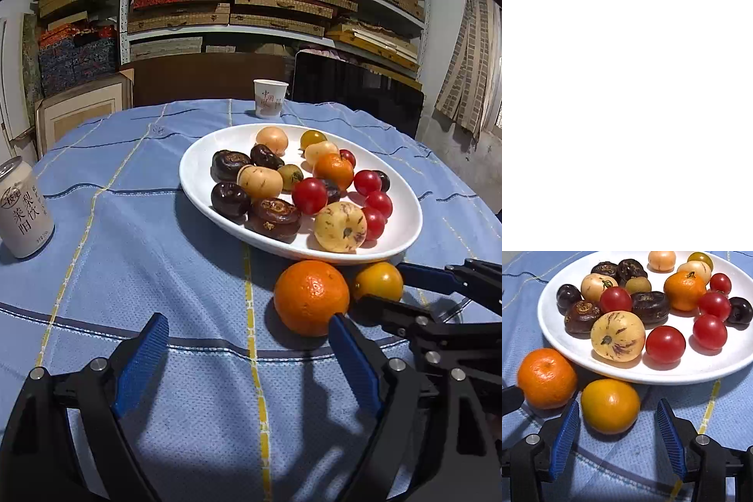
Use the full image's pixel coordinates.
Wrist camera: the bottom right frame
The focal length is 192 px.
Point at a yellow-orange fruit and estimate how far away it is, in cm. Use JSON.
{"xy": [610, 405], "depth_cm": 11.0}
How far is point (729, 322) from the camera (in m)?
0.17
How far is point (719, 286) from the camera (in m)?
0.19
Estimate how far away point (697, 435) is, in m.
0.08
